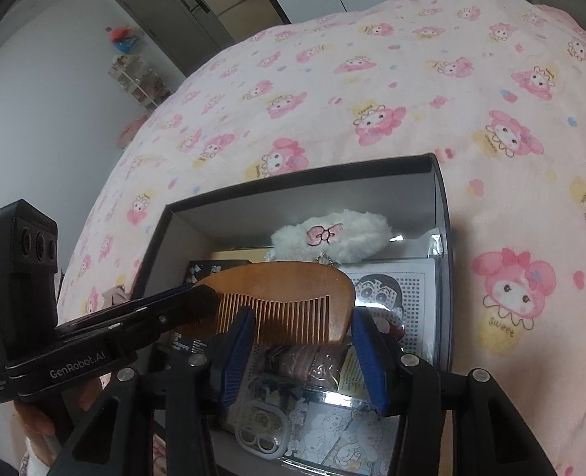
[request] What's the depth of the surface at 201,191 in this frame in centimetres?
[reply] around 42.1 cm
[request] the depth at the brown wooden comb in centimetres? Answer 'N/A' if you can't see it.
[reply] around 13.4 cm
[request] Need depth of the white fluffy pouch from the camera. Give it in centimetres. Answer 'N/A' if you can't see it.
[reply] around 20.7 cm
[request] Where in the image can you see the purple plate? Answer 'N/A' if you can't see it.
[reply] N/A
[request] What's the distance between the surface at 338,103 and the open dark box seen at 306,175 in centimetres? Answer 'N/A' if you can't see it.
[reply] around 25.4 cm
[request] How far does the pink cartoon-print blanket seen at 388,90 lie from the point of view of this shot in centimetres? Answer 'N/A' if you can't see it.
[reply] around 33.5 cm
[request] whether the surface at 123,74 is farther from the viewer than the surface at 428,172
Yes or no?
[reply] yes
